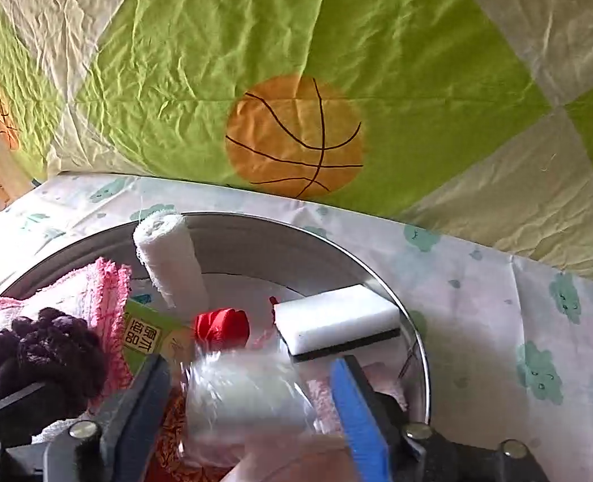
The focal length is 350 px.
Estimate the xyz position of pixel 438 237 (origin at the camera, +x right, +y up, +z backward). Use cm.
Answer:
(15.2, 0.6, -35.1)

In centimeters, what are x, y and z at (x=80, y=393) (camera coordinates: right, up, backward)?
(-8.3, -5.8, -10.6)

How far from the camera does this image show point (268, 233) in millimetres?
254

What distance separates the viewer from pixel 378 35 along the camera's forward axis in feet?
0.81

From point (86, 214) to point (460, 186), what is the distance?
17.39 inches

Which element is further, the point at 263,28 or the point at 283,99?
the point at 283,99

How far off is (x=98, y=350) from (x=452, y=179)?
0.33 metres

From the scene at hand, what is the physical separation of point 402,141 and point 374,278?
16.7 cm

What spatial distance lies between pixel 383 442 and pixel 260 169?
335mm

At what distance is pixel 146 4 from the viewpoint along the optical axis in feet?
0.91

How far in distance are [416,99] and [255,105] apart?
153mm

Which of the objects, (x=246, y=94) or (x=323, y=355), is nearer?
(x=323, y=355)

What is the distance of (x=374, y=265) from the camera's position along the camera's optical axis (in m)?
0.32

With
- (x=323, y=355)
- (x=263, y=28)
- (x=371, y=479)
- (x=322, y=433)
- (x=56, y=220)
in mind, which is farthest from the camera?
(x=56, y=220)

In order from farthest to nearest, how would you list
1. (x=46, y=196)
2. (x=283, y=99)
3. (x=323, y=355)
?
(x=46, y=196), (x=283, y=99), (x=323, y=355)

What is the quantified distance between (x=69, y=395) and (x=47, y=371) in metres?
0.01

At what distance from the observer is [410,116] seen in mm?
288

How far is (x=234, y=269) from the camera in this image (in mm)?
283

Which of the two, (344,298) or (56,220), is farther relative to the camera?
(56,220)

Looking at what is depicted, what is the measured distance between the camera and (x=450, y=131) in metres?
0.29

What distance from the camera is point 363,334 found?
161 mm

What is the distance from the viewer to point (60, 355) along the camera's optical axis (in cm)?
10.6

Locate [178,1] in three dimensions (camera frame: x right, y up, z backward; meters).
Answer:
(-0.106, 0.241, -0.271)
